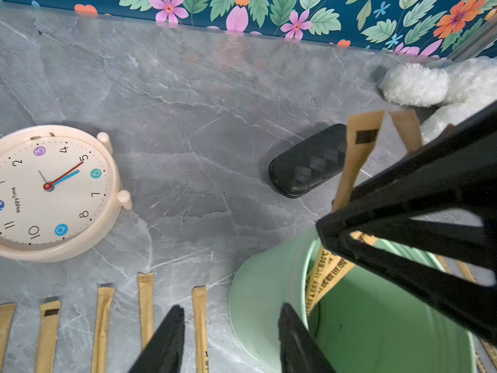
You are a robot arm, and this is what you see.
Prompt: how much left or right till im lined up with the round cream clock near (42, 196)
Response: Roughly 18.1 centimeters to the left for the round cream clock near (42, 196).

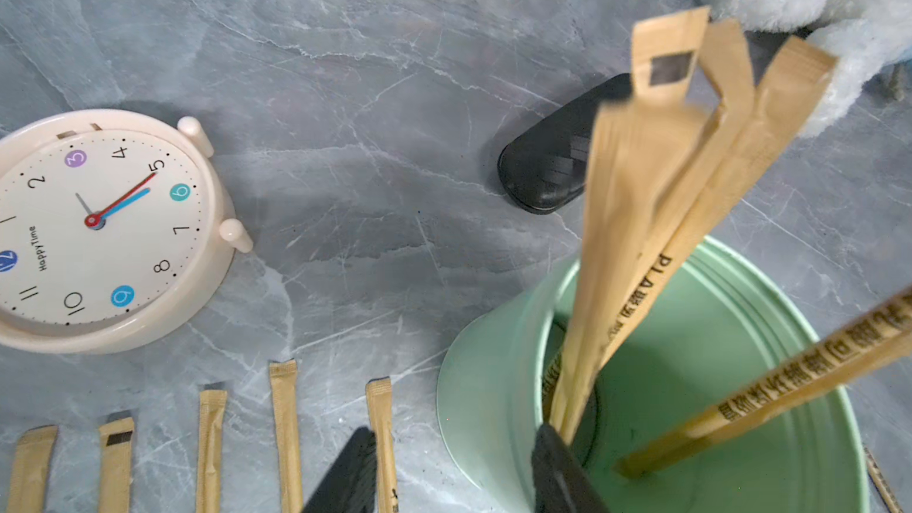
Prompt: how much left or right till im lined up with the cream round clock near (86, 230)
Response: Roughly 19.8 centimeters to the left for the cream round clock near (86, 230).

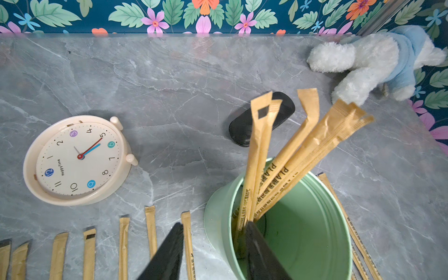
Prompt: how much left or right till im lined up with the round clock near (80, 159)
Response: Roughly 19.7 centimeters to the left for the round clock near (80, 159).

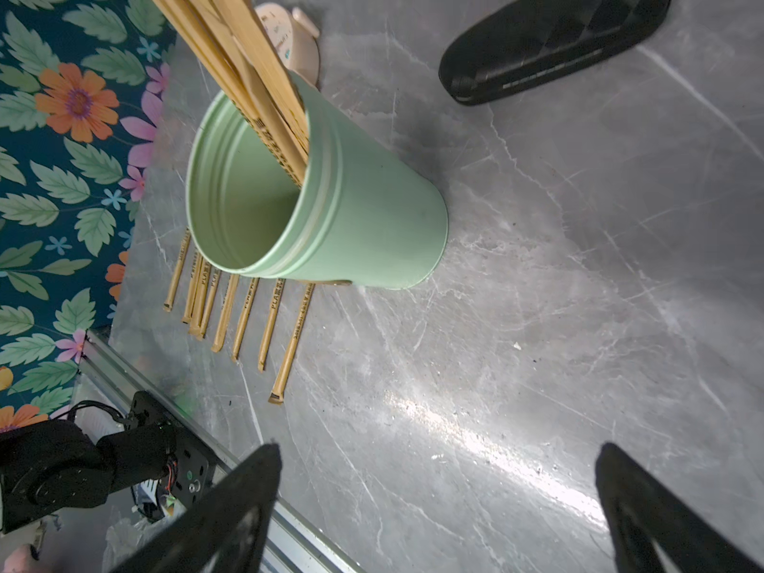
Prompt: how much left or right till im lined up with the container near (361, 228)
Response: Roughly 4.0 centimeters to the left for the container near (361, 228).

